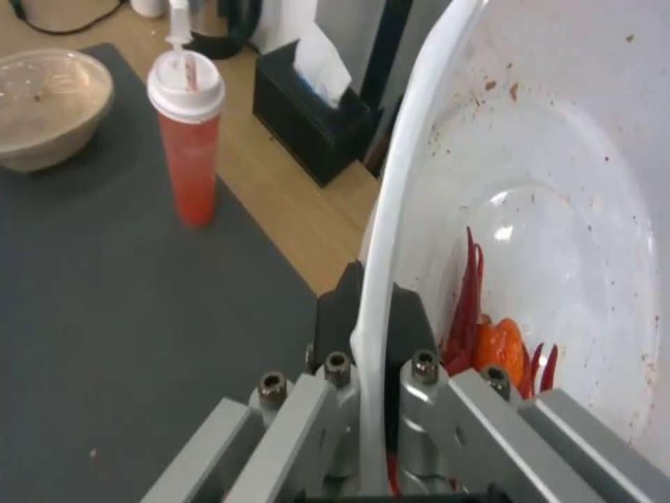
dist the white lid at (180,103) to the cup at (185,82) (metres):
0.02
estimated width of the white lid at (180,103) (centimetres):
9
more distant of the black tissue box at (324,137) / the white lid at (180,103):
black tissue box
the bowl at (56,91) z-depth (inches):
21
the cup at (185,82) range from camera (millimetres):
405
